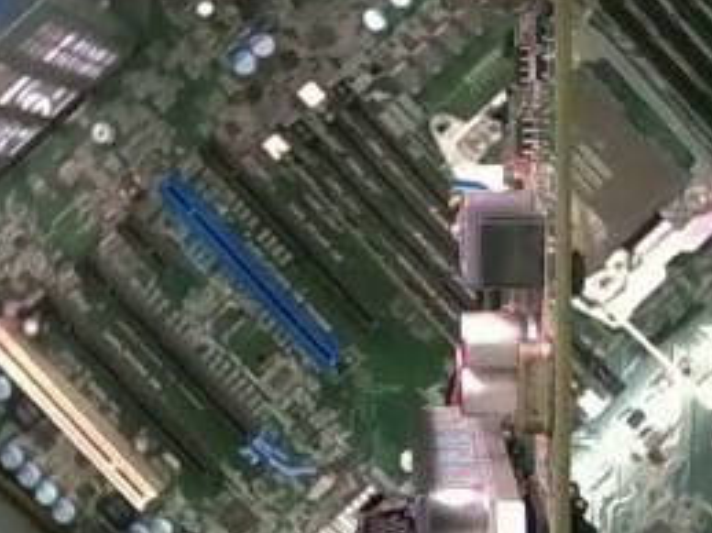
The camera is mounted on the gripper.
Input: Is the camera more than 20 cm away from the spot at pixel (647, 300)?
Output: Yes
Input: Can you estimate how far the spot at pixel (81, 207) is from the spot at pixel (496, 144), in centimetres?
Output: 15.3 cm
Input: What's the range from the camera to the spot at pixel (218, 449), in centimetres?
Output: 40.3 cm
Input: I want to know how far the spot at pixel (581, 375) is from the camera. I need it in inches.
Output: 15.5 in
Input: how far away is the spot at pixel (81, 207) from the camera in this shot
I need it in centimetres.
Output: 40.0 cm
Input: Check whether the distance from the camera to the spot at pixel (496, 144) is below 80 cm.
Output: Yes
